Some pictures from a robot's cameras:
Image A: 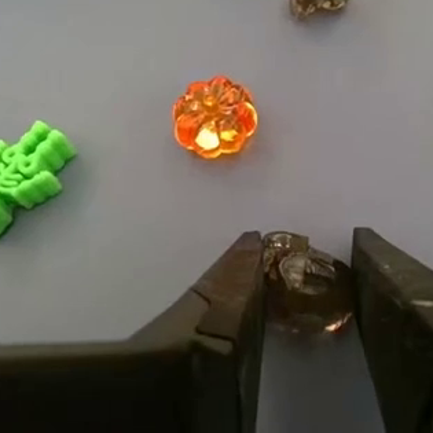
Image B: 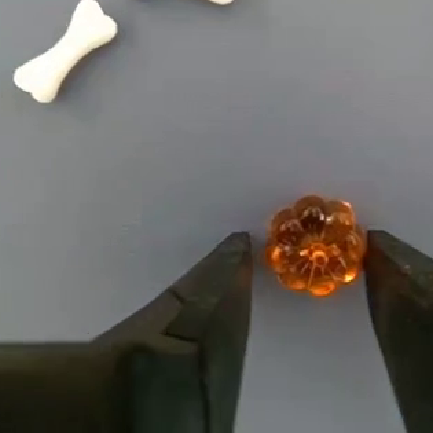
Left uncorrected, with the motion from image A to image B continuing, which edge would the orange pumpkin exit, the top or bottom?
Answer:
bottom
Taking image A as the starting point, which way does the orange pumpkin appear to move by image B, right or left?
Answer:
right
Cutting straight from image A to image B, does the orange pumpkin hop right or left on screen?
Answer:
right
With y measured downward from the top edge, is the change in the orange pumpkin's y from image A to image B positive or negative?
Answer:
positive
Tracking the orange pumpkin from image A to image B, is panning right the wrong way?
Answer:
no
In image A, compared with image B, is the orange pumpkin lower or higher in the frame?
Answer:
higher
